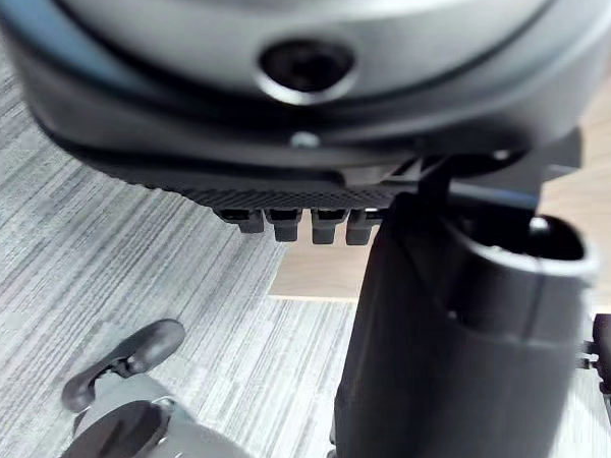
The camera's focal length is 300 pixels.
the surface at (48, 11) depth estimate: 0.043 metres
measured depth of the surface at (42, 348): 0.458 metres
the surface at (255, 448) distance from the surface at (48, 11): 0.746 metres
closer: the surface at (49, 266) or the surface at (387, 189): The surface at (387, 189)
